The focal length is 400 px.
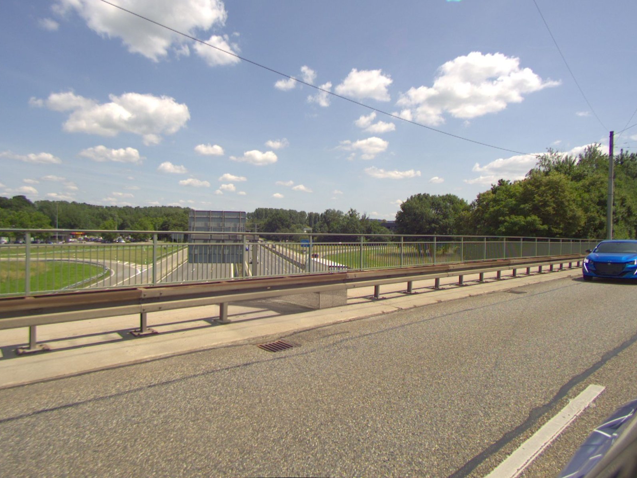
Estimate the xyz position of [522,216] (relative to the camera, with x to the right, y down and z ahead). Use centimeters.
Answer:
(1910, -204, 3888)

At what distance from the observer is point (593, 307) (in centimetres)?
894

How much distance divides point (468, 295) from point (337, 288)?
4.15m

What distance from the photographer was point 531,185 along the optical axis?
4041 cm

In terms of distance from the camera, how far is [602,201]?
45.5 metres

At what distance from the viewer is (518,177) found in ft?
169

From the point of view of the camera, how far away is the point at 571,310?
27.8ft

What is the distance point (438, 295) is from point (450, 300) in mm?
396

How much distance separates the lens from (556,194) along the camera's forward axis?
131 feet

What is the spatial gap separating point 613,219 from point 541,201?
32.0 ft

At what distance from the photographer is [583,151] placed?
72466 mm

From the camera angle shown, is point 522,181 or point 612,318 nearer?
point 612,318

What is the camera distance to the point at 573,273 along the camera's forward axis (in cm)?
1631

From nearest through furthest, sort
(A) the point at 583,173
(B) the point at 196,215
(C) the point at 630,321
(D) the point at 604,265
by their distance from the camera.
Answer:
(C) the point at 630,321, (D) the point at 604,265, (B) the point at 196,215, (A) the point at 583,173

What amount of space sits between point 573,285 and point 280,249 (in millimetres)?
8970

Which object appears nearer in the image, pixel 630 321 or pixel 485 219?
pixel 630 321

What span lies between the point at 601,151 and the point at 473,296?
7861cm

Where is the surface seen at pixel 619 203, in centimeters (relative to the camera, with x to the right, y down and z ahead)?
(3269, -373, 4577)

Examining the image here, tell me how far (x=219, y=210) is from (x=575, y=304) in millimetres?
27713

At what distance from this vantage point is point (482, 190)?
47.6 metres

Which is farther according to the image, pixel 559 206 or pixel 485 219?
pixel 485 219

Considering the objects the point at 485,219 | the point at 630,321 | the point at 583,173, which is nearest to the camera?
the point at 630,321

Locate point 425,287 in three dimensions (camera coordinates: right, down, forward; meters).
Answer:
(2.83, 1.25, 10.82)
